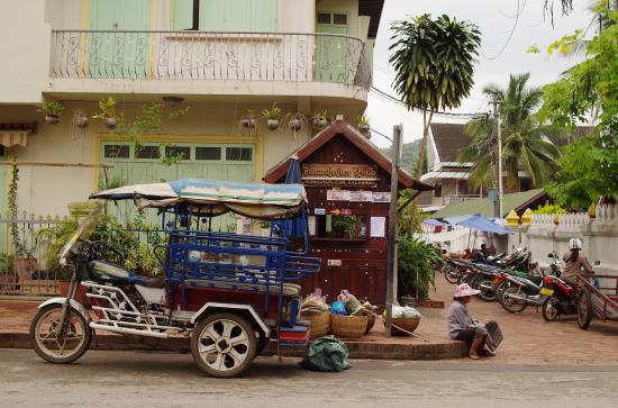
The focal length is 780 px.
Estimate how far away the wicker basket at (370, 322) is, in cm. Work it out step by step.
Opposite edges: (371, 314), (368, 333)
Actual span ≈ 27.2 cm
Span in the image = √((371 − 368)² + (333 − 314)²) = 19 px
Distance = focal length × actual span / span in the image = 780 × 27.2 / 19 = 1116.6 cm
